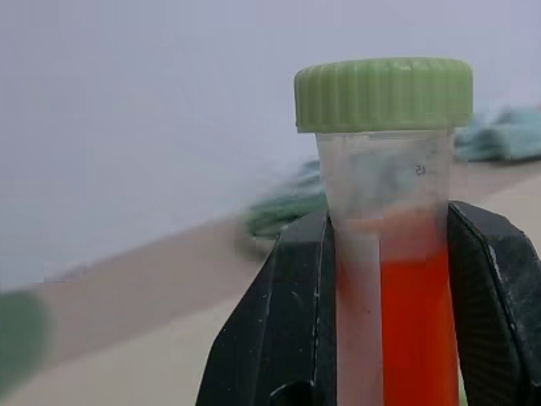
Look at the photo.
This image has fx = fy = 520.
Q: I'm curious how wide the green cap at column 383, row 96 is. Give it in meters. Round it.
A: Just about 0.01 m.
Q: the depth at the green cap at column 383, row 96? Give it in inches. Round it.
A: That's 3 in.
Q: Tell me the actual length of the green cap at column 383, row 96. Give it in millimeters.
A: Roughly 32 mm.
